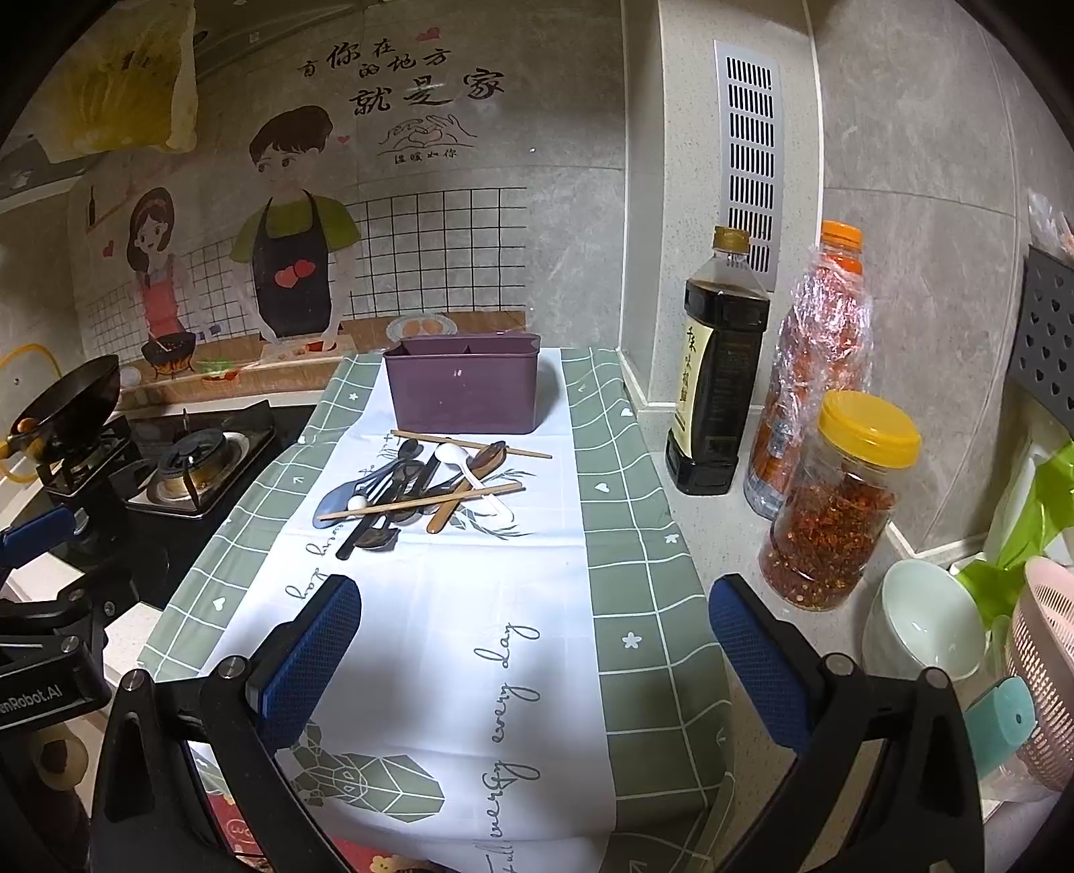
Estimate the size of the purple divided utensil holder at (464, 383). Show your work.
Physical size ≈ 17.9 cm
Edges: (389, 383), (536, 383)
Size in pixels = 536 - 389 = 147 px
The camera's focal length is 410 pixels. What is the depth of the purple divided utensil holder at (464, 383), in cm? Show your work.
Distance from the camera = focal length * physical size / size in pixels = 410 * 17.9 / 147 = 49.9 cm
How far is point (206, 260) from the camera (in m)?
0.52
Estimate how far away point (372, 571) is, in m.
0.32
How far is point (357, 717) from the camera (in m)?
0.21
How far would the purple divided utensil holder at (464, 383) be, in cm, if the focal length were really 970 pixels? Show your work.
Distance from the camera = focal length * physical size / size in pixels = 970 * 17.9 / 147 = 118.1 cm
